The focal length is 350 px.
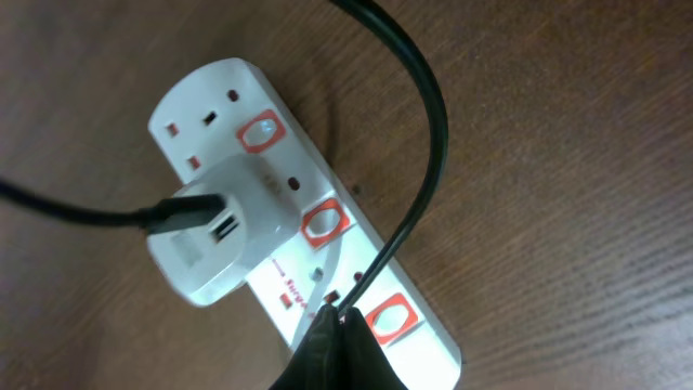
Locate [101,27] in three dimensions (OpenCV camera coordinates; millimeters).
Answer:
(-163, -112, 234)

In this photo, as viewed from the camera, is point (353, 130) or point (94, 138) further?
point (94, 138)

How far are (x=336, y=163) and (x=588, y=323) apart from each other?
0.463 ft

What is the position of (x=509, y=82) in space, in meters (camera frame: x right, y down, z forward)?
(0.077, -0.051, 0.162)

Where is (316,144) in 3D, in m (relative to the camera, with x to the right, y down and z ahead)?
(-0.015, -0.027, 0.192)

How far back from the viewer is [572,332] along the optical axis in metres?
0.160

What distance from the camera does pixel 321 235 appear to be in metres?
0.166

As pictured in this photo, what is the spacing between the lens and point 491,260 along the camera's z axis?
169mm

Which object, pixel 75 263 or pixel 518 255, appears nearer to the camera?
pixel 518 255

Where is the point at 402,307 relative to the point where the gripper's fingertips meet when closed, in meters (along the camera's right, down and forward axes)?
(0.027, 0.017, 0.066)

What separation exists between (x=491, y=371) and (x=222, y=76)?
199 millimetres

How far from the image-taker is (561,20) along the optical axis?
0.506 feet

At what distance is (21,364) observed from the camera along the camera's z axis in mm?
282

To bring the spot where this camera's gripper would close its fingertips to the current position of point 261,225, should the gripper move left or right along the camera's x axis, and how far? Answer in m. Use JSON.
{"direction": "left", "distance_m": 0.032}

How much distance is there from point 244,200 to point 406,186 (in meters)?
0.082

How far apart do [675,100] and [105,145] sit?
1.034 feet

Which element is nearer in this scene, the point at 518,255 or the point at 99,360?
the point at 518,255

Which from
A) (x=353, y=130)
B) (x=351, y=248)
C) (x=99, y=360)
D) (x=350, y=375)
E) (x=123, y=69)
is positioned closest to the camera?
(x=350, y=375)

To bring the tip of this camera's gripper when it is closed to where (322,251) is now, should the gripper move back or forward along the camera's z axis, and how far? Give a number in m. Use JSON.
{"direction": "forward", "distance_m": 0.071}

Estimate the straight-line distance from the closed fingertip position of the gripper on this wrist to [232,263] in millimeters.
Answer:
67

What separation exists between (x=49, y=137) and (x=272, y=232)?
0.741ft

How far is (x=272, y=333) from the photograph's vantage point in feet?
0.685

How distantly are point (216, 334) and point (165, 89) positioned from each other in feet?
0.519

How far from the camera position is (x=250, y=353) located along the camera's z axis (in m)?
0.214

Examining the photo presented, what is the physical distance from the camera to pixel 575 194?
0.157 meters

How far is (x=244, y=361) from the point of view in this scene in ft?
0.709

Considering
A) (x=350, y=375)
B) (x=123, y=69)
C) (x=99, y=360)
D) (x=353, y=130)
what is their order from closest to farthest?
1. (x=350, y=375)
2. (x=353, y=130)
3. (x=123, y=69)
4. (x=99, y=360)
